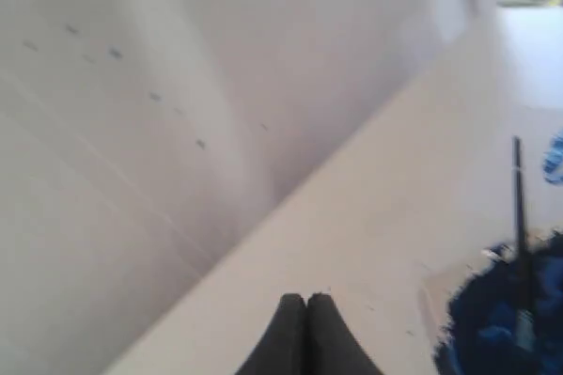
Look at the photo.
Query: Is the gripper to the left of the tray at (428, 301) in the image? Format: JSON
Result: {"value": true}
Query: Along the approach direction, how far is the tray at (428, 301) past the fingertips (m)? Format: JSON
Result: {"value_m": 0.354}
